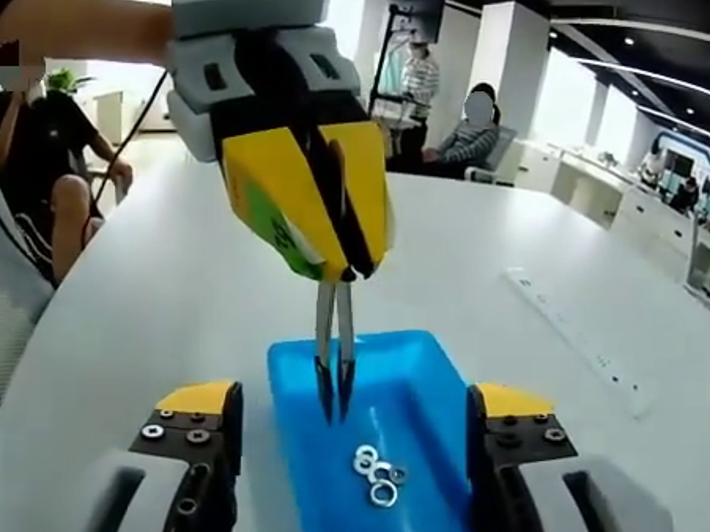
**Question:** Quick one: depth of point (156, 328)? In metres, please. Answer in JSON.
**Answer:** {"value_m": 0.262}

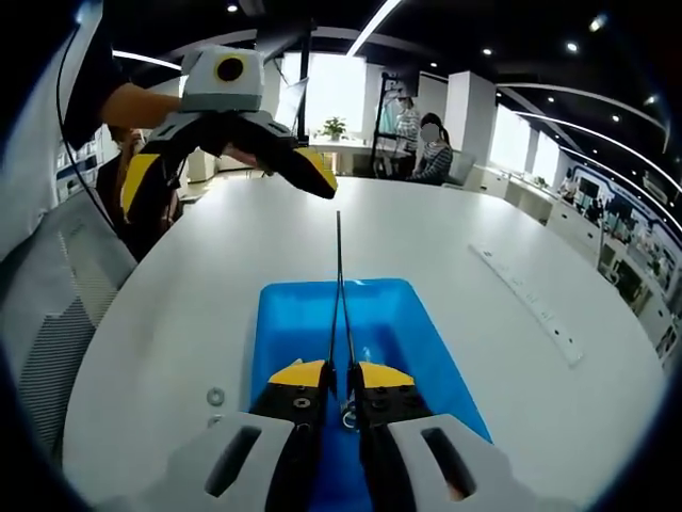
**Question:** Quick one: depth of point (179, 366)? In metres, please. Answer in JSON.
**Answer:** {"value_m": 0.143}

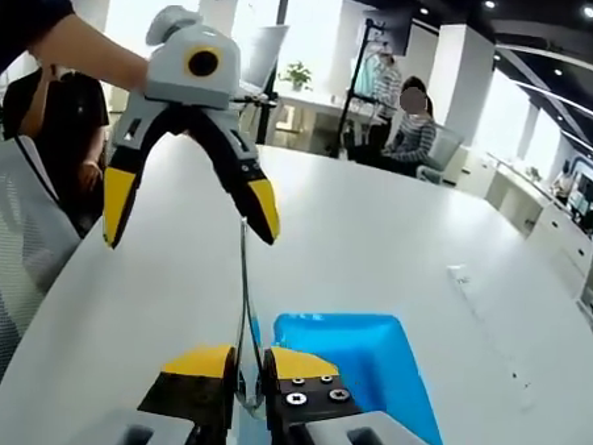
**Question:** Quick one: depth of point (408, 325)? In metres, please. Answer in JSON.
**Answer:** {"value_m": 0.313}

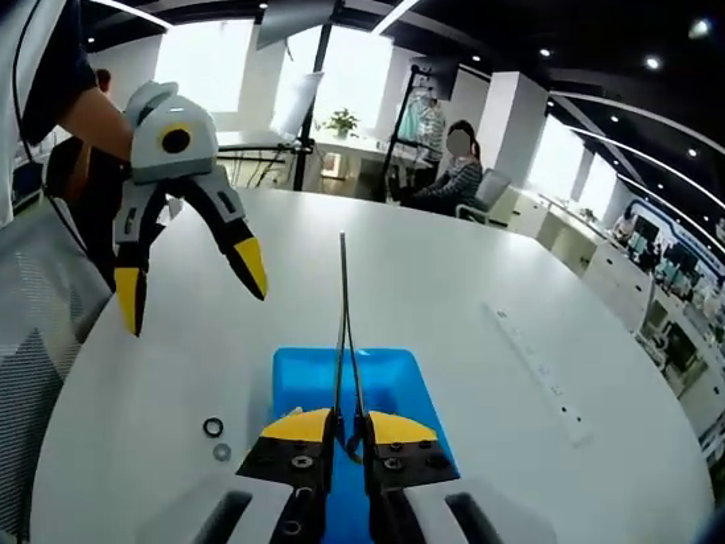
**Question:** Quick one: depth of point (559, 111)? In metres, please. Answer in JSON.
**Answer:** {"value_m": 3.400}

